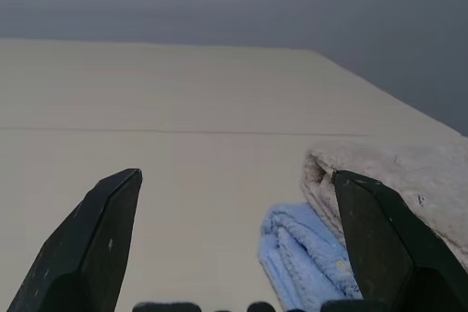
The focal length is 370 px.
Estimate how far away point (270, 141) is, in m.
0.41
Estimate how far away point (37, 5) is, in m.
0.83
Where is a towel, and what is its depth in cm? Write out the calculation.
Pixel: (304, 259)
Opposite edges: (268, 276), (338, 241)
Size in the image = sqrt((338 - 268)^2 + (276 - 241)^2) = 78 px
True size: about 4.4 cm
Distance from the camera = focal length * true size / size in the image = 370 * 4.4 / 78 = 20.9 cm
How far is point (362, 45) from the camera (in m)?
0.98
